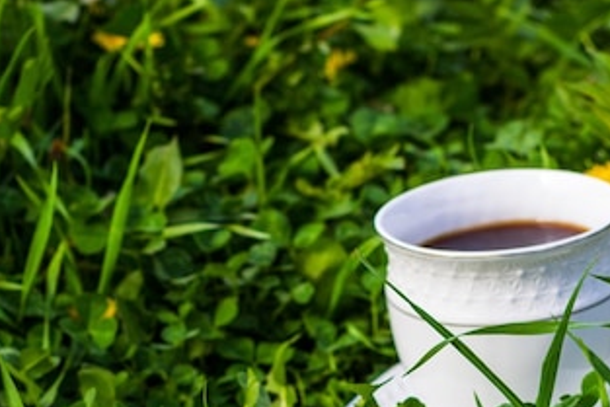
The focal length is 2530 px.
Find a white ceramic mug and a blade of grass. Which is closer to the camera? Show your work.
White ceramic mug: pixel (519, 281), depth ≈ 85.3 cm
Blade of grass: pixel (119, 217), depth ≈ 98.2 cm
Depths: 85.3 < 98.2
Closer: white ceramic mug
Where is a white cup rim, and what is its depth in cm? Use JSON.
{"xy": [488, 180], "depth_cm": 92.2}
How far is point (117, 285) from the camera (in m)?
1.01
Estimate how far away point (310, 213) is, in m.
1.06
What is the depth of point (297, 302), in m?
1.02
